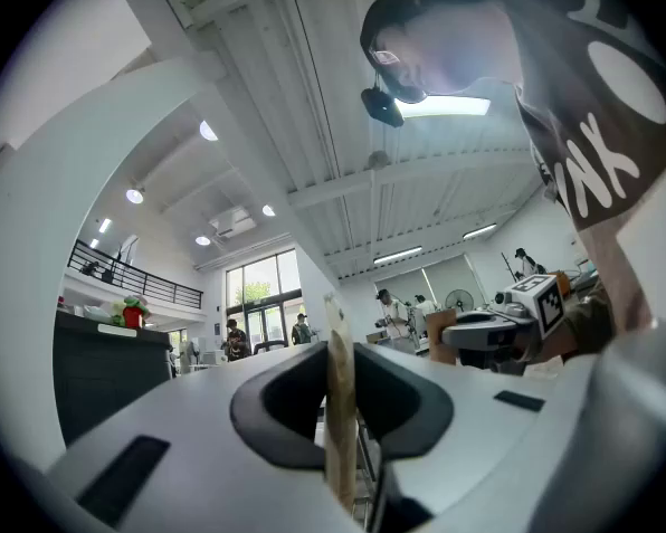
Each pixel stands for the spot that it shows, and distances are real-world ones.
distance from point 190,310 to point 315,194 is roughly 6.69 meters
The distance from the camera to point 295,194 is 1.94 meters.
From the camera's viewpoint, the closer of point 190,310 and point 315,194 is point 315,194.
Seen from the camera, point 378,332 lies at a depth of 4.77 meters.
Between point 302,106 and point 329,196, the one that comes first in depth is point 302,106.
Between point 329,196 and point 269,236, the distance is 4.62 meters.
